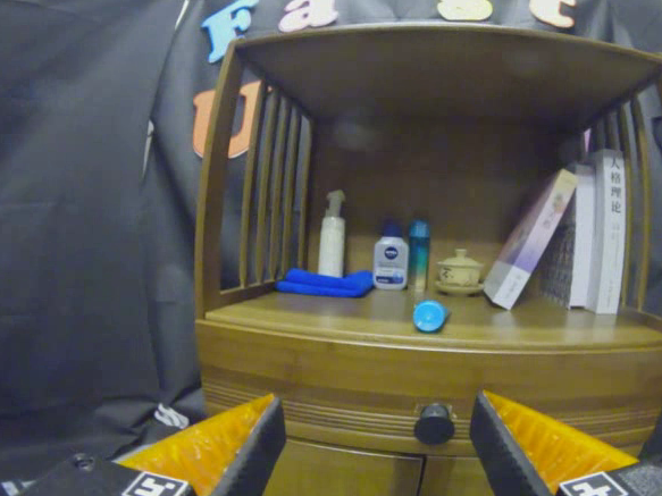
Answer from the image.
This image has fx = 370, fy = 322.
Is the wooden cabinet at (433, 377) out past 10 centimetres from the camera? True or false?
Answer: True
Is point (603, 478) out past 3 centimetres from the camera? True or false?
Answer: True
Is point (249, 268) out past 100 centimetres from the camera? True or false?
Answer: False
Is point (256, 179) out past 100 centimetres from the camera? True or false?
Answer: False
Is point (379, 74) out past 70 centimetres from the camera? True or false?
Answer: False
